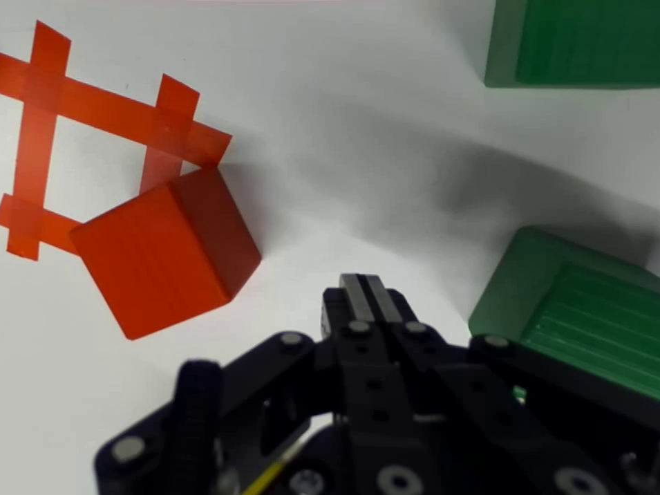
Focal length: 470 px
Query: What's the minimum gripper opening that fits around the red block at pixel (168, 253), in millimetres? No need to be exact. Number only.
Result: 66
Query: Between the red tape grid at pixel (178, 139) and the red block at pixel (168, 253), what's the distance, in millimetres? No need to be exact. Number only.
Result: 64
